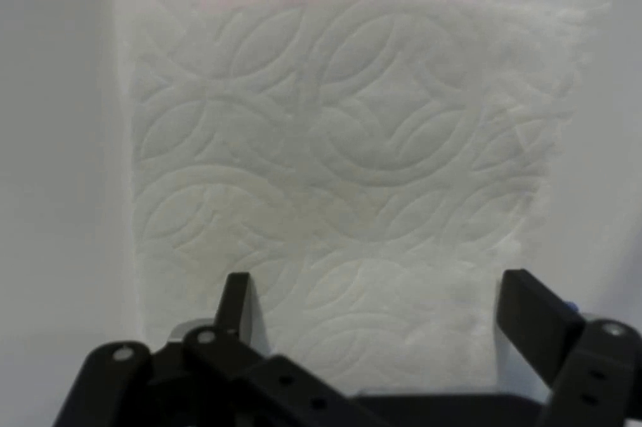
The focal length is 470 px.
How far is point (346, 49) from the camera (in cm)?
14.2
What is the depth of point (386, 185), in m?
0.16
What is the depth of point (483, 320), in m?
0.18
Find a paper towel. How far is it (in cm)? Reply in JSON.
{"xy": [346, 159], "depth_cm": 15.2}
